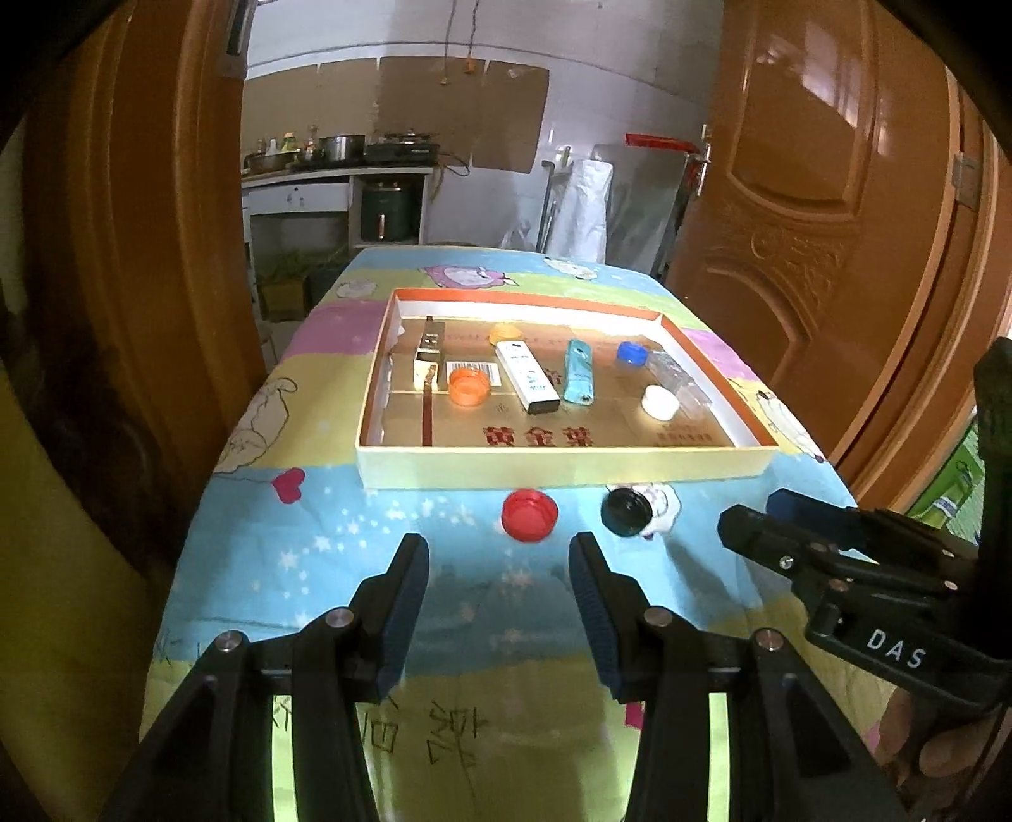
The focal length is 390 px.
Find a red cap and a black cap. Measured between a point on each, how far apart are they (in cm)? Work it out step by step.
Red cap: at (530, 516), depth ~ 20.2 cm
Black cap: at (627, 511), depth ~ 21.0 cm
Gap across the image ~ 5.6 cm
Depth gap = 21.0 - 20.2 = 0.8 cm
Total distance = sqrt(gap across the image**2 + depth gap**2) = sqrt(5.6**2 + 0.8**2) = 5.7 cm
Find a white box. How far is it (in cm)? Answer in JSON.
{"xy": [527, 377], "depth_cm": 28.5}
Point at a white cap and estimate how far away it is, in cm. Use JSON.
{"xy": [660, 402], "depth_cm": 29.1}
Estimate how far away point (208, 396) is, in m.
0.201
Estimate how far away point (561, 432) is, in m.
0.265
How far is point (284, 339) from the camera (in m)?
1.503
